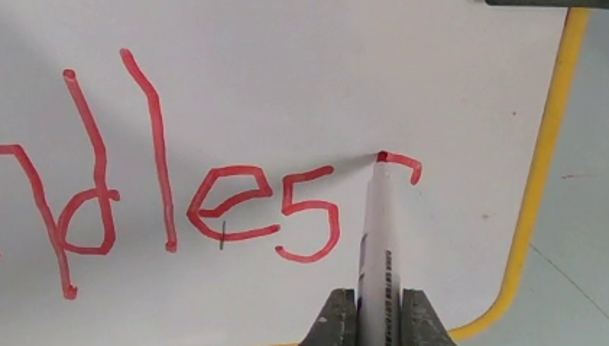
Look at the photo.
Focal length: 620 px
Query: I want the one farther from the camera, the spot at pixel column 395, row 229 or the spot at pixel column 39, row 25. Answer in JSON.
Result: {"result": "spot at pixel column 395, row 229"}
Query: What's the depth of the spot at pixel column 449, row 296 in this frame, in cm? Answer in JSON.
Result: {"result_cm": 21.9}
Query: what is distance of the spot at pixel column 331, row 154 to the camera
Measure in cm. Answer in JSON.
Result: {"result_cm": 18.6}
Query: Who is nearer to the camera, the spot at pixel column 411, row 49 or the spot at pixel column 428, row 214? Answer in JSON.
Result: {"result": "spot at pixel column 411, row 49"}
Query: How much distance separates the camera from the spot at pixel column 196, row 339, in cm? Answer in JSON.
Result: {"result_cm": 21.9}
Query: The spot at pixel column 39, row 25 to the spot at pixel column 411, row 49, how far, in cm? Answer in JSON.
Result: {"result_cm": 9.3}
